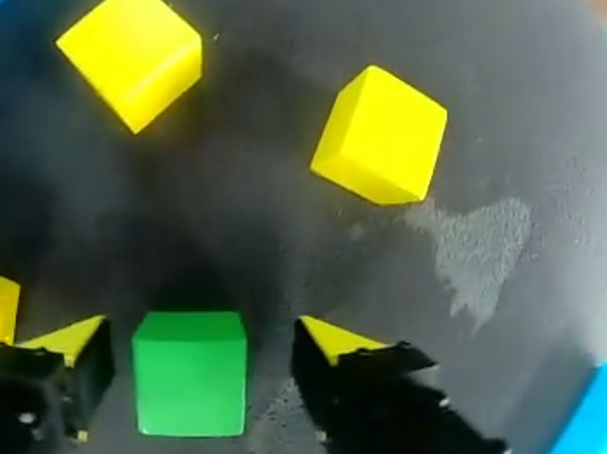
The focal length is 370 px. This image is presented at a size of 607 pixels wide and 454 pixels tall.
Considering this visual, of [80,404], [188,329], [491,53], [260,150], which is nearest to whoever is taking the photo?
[80,404]

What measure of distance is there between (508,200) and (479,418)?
0.098m

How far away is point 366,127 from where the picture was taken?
0.095 m

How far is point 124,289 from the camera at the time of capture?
0.105 m

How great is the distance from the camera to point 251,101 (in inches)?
4.48

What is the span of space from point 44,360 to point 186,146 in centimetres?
7.6

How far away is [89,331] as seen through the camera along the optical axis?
3.21 inches

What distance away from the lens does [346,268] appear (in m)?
0.123

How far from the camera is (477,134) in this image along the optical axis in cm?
13.6

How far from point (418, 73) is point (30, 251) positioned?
0.507ft

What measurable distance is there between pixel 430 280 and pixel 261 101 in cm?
8.8

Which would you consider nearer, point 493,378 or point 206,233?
point 206,233

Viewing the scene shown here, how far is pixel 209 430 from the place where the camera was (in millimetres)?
87

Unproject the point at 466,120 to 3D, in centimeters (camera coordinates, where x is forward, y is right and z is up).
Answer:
(13.5, 6.8, 4.0)

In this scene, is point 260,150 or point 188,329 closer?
point 188,329

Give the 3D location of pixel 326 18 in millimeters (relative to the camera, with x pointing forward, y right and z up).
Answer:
(120, 12, 75)

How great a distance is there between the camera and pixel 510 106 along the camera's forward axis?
0.142m

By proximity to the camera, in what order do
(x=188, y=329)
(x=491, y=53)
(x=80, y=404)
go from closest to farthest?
(x=80, y=404)
(x=188, y=329)
(x=491, y=53)

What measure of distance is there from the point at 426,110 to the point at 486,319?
0.302 feet

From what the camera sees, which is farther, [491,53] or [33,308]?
[491,53]

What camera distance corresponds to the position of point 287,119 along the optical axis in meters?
0.117

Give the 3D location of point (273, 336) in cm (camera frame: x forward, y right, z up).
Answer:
(11.7, -0.9, -3.6)
